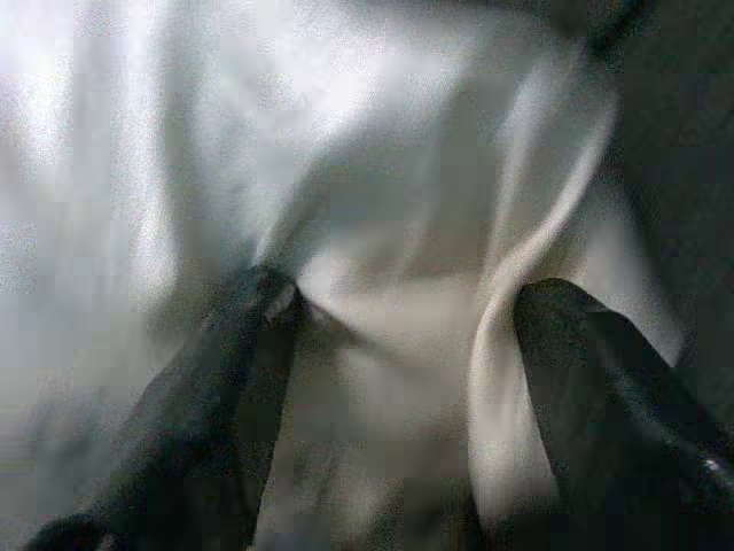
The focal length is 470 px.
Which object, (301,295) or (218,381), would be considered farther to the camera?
(301,295)

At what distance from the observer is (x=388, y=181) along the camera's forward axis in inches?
3.44

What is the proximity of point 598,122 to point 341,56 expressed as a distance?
2.29 inches

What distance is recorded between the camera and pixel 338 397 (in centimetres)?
10.2

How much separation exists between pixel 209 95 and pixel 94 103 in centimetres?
2.0

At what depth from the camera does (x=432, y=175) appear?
0.088 m

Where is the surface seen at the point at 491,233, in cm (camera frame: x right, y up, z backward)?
(2.5, 0.7, -9.6)

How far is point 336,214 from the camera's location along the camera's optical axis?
0.090 m

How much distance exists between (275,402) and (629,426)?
0.052m

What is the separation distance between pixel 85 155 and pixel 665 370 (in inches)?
3.89

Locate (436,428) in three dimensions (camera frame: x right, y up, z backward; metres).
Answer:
(0.016, -0.036, -0.105)

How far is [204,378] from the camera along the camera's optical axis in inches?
2.48

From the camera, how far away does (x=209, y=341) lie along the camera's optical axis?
0.068 m

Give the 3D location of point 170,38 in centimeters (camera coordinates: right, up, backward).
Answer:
(-3.4, 4.0, -8.0)

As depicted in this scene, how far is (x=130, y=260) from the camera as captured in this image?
3.33 inches

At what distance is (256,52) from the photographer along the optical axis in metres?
0.082

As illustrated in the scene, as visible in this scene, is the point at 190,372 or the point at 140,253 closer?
the point at 190,372

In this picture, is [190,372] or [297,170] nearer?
[190,372]

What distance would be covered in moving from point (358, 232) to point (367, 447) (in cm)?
5.0

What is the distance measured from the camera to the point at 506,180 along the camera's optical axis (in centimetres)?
9.2

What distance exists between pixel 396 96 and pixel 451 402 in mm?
66
